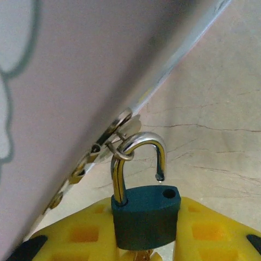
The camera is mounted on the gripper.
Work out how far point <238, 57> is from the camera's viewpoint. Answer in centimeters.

7.9 centimeters.

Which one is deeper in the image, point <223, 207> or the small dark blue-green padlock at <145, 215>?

Point <223, 207>.

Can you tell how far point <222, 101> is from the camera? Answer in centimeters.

8.9 centimeters.

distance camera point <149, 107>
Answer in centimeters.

10.5 centimeters.

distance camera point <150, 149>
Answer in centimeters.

11.7 centimeters.

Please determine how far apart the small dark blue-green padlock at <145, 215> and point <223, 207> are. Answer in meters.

0.062 meters.

